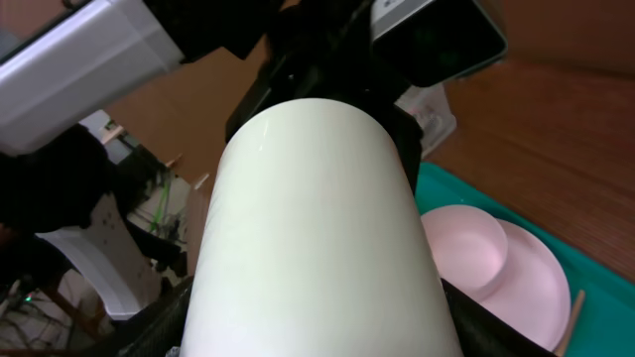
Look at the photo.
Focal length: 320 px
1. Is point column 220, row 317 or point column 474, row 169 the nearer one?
point column 220, row 317
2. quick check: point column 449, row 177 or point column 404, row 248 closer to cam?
point column 404, row 248
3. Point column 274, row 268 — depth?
about 0.063m
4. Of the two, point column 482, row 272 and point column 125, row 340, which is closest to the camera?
point column 125, row 340
